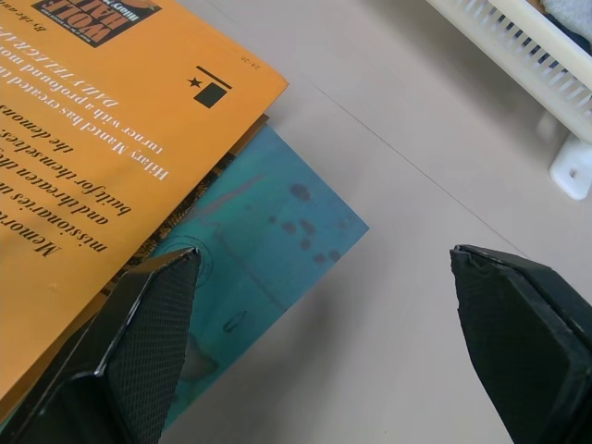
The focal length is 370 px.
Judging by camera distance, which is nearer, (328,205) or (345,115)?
(328,205)

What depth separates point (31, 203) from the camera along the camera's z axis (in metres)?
0.114

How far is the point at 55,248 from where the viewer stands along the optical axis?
0.110 m

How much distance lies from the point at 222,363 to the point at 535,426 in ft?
0.300

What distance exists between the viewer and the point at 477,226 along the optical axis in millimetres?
276

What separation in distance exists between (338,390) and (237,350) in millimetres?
68

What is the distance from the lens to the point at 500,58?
273mm

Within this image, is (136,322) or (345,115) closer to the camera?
(136,322)

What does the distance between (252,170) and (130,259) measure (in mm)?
68

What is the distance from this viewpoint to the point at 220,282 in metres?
0.137

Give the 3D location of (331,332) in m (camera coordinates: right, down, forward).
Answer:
(0.020, 0.055, 0.180)

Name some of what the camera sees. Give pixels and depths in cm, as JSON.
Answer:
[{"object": "thinner teal-blue book", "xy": [259, 240], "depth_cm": 15.0}]

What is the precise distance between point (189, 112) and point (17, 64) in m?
0.065

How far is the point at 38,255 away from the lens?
0.107 metres

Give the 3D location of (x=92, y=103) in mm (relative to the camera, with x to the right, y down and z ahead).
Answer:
(-78, -46, 141)

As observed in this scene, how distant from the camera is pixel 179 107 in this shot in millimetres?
154

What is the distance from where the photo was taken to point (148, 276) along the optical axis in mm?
75

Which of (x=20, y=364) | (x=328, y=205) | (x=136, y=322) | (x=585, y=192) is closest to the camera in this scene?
(x=136, y=322)
